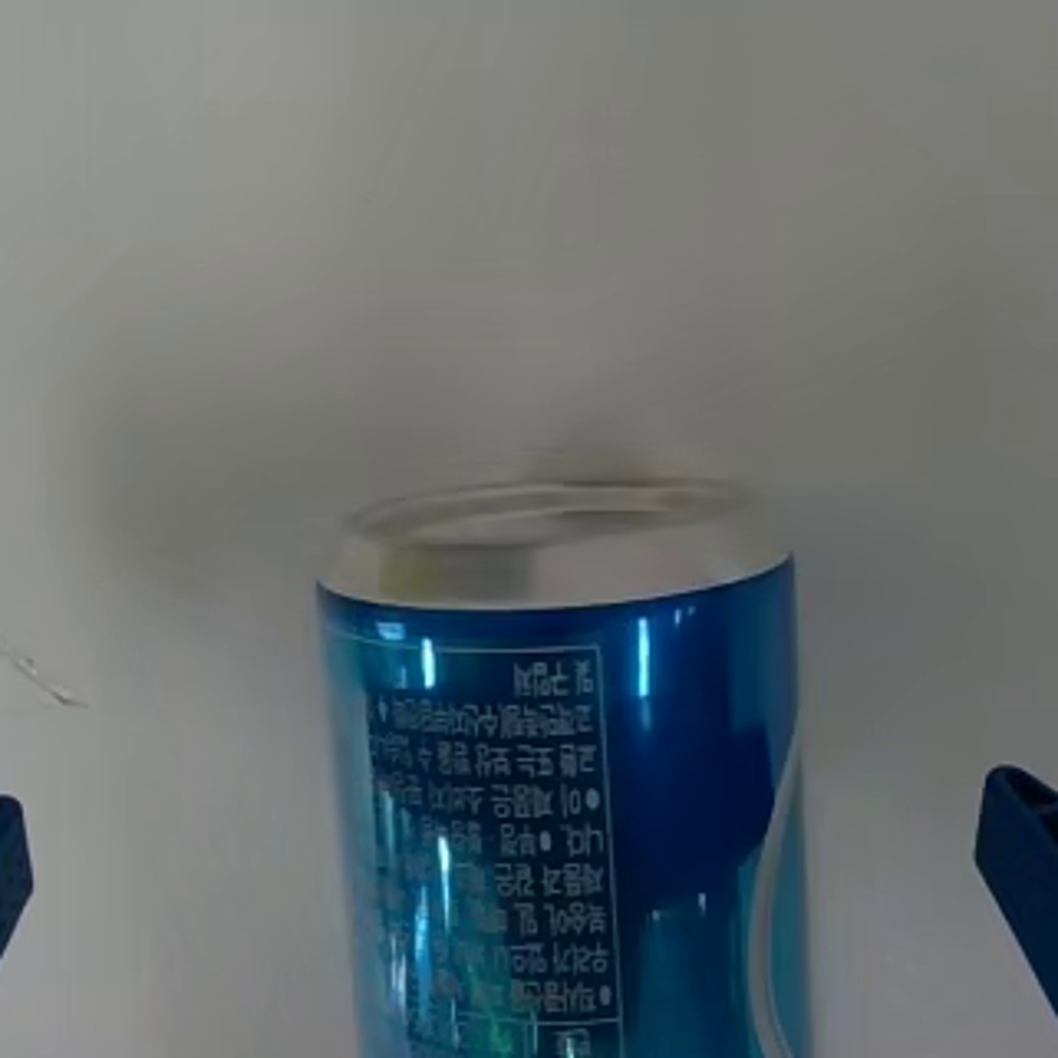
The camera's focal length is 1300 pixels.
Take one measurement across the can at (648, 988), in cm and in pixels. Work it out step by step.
Real size ≈ 4.8 cm
Edge pixels: (358, 999), (809, 982)
Size in the image = sqrt((809 - 358)^2 + (999 - 982)^2) = 451 px
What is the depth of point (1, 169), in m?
0.185
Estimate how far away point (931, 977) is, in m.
0.167
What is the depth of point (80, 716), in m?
0.192
